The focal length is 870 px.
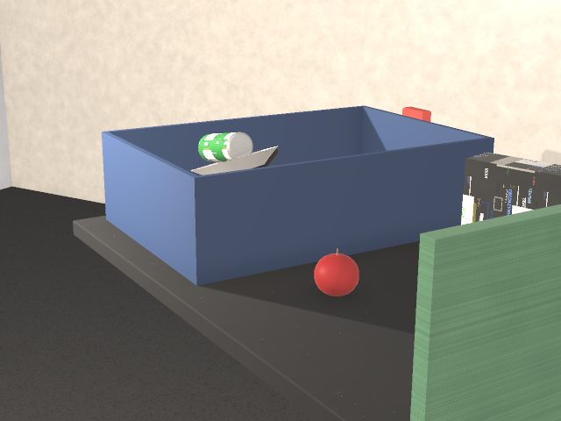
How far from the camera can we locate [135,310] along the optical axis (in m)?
3.627

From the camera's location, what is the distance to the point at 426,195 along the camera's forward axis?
153.3 centimetres

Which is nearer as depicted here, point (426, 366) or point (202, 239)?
point (426, 366)

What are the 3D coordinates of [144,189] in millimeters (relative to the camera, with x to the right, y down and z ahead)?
(-230, -36, 1470)

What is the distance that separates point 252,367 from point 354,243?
0.417 metres

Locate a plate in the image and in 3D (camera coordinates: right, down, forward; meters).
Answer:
(237, 163), at (-0.073, -0.081, 1.502)

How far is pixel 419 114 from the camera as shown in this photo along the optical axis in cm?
298.2

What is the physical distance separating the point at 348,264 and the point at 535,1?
2730mm

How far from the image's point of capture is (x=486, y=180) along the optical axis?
125.5 centimetres

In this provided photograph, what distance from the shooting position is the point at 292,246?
1.411 metres

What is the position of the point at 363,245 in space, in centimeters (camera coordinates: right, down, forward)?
(14.1, 5.9, 148.7)

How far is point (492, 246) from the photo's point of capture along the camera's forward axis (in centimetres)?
80.9

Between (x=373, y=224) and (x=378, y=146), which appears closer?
(x=373, y=224)

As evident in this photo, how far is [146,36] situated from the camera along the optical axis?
470.7cm

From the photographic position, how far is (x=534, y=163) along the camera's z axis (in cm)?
124.3

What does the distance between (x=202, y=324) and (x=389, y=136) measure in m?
0.763

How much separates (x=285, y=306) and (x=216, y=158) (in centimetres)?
44.3

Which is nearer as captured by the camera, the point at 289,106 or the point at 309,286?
the point at 309,286
